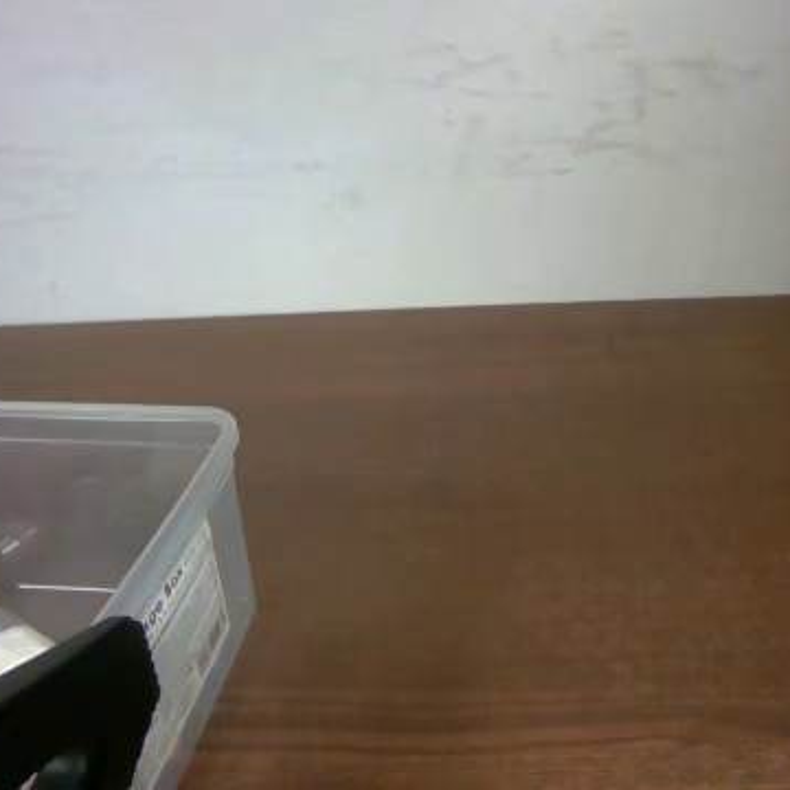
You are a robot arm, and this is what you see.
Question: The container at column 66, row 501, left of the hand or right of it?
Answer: Left.

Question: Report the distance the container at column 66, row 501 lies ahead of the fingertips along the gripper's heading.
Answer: 19.0 centimetres.

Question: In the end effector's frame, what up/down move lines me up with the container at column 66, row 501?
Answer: 10.1 centimetres down.

